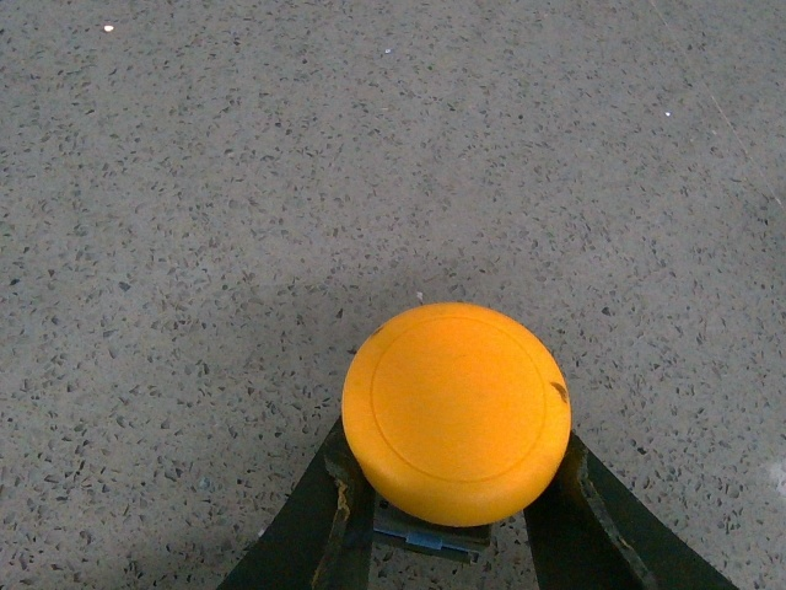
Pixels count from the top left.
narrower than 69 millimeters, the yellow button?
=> Yes.
